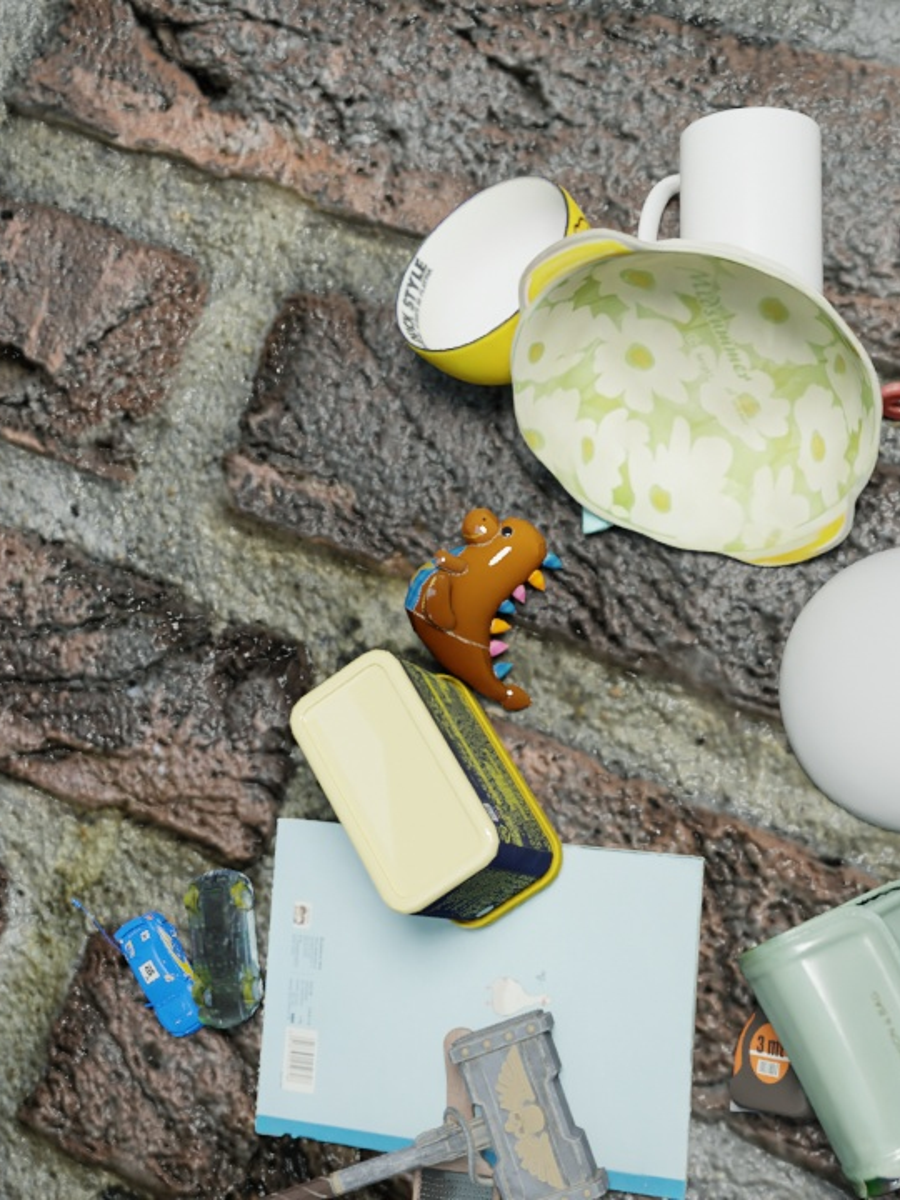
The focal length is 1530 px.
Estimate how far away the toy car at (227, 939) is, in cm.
88.7
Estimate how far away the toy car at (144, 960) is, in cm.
88.5
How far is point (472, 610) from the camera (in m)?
0.816
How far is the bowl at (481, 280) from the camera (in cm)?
83.8
